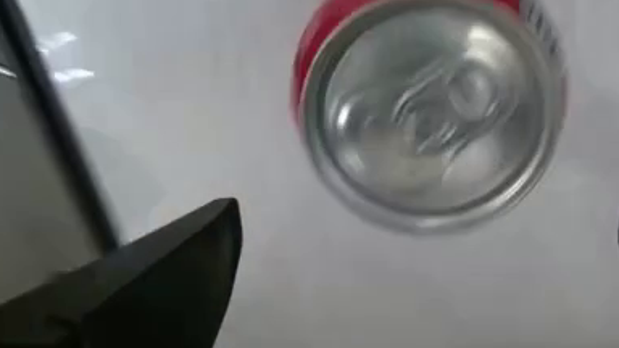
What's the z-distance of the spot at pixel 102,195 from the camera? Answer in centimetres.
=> Its depth is about 28.8 cm.
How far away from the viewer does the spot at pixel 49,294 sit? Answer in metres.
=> About 0.069 m from the camera.
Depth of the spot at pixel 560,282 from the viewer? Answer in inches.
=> Estimated at 10.1 in.
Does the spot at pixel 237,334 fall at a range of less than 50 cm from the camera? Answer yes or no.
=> yes
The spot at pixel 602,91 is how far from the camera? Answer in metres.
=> I'd estimate 0.212 m.
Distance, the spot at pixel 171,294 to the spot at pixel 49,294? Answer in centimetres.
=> 1.6 cm or so.
